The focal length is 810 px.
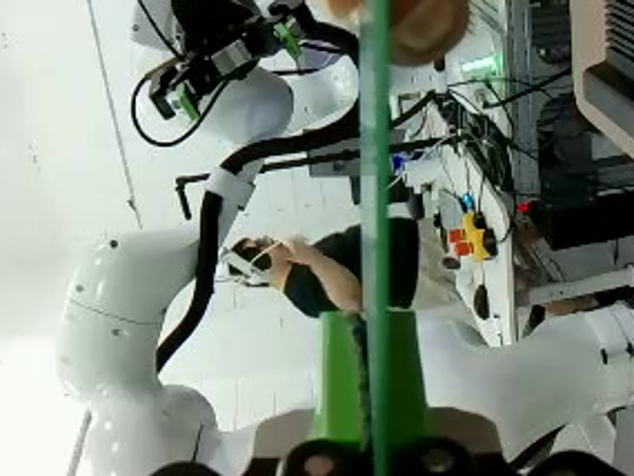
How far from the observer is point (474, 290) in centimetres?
240.4

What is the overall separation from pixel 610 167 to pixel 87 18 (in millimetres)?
3619

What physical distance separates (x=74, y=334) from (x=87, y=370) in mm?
40

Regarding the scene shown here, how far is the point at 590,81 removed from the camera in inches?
27.26

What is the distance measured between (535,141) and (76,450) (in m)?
2.83

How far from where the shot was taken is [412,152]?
2.61m

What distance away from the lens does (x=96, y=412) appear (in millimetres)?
824

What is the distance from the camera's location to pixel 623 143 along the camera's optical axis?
2.478 ft

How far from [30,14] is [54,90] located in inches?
20.44

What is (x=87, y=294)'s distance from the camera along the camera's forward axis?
2.717ft

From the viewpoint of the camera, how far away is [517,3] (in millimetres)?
1704

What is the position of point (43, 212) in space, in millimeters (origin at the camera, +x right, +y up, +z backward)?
(-1859, 144, -5264)

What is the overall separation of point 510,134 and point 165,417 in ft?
4.21

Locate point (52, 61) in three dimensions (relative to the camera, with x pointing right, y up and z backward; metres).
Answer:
(-1.661, 1.071, -4.749)

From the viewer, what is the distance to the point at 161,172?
5208 mm

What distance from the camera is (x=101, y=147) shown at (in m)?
5.12

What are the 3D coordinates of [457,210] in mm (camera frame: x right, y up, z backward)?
(432, 82, -2457)
